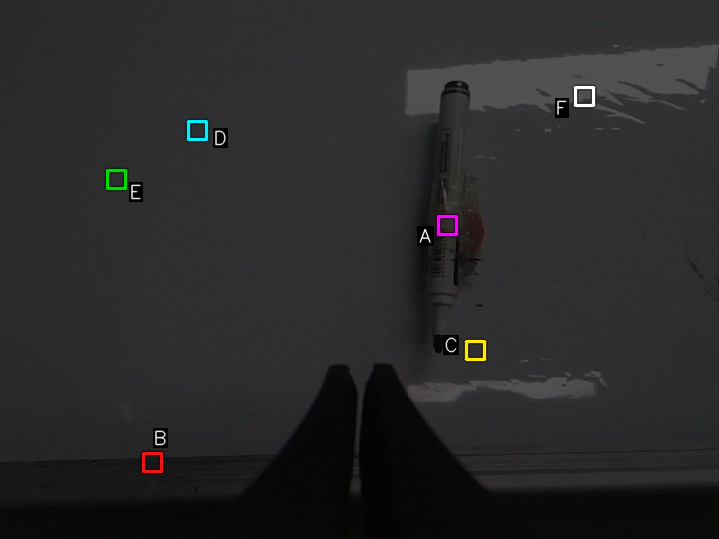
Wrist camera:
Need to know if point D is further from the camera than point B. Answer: yes
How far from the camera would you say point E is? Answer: around 0.293 metres
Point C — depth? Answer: around 0.271 metres
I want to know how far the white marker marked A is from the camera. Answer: around 0.262 metres
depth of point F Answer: around 0.308 metres
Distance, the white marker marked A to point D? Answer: around 0.146 metres
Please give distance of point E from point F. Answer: around 0.257 metres
